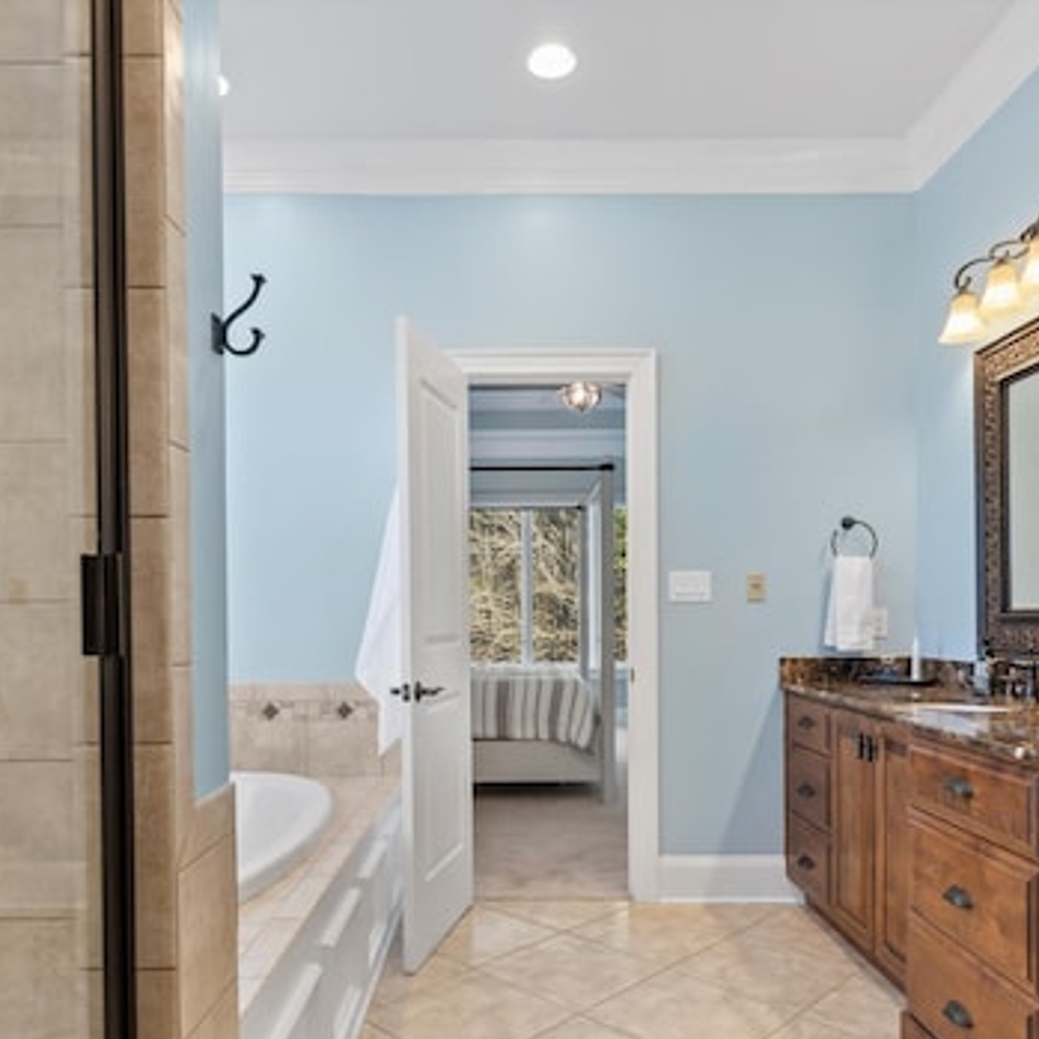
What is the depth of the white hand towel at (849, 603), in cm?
301.1
